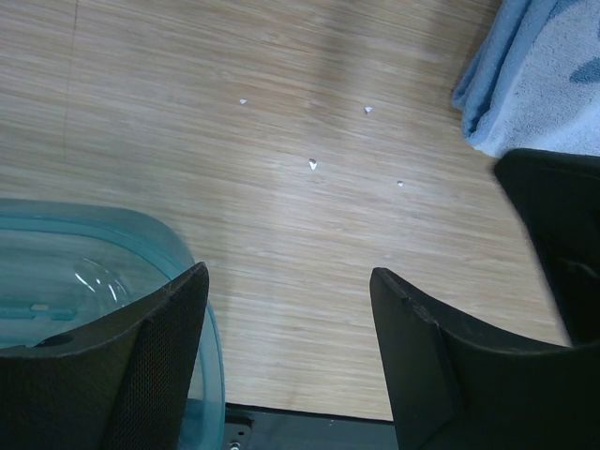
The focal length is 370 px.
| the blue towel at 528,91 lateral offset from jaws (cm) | 14.5 right |
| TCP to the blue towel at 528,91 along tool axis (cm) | 12.6 |
